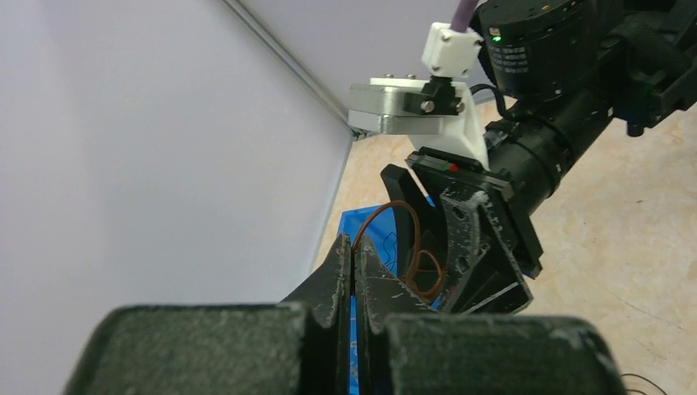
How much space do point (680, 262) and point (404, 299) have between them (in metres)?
0.52

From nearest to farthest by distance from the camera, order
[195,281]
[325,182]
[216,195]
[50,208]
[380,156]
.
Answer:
[50,208], [195,281], [216,195], [380,156], [325,182]

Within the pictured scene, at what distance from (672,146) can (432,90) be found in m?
0.52

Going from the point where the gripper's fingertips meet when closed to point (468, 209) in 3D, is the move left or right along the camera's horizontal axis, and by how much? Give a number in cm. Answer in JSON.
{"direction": "right", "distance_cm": 5.7}

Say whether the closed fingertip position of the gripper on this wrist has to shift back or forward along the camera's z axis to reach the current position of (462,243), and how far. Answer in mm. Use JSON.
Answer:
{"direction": "forward", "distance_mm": 43}

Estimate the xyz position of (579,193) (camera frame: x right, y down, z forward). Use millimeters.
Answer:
(345, -6, 540)

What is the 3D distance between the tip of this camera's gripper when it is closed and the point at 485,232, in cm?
8.4

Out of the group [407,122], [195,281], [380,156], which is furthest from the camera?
[380,156]

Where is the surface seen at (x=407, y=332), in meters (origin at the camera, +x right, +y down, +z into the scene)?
(0.005, 0.013, 0.033)

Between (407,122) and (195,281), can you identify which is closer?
(407,122)

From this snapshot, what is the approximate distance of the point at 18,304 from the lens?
1.573ft

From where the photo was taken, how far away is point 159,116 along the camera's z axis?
654mm

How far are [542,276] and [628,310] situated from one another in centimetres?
10.5

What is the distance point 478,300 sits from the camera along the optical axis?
0.21m

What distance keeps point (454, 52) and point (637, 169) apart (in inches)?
19.34

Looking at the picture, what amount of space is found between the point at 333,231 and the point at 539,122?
0.68 meters

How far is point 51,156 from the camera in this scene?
1.730ft

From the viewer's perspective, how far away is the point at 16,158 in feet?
1.64

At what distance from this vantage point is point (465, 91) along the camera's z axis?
18.2cm

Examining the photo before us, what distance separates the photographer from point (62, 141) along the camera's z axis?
540 millimetres

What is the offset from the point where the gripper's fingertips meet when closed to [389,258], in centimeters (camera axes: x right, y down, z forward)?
(6.9, 10.2, 55.6)

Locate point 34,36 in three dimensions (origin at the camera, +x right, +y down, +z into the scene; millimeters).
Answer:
(-485, -244, 534)

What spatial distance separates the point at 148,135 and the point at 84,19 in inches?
8.16

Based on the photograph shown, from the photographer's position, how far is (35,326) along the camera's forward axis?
1.602ft

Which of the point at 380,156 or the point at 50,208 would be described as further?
the point at 380,156

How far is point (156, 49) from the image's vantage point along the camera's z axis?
2.183 ft

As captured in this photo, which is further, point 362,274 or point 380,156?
point 380,156
